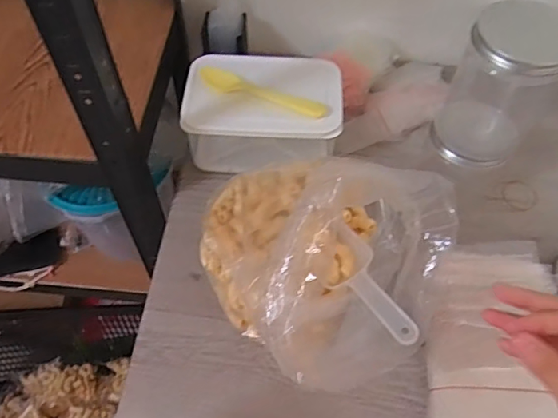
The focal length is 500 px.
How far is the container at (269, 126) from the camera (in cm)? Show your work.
Opposite edges: (179, 113), (343, 113)
Real span ≈ 20.9 cm
Span in the image = 343 - 179 = 164 px
Distance = focal length · real span / span in the image = 500 · 20.9 / 164 = 63.7 cm
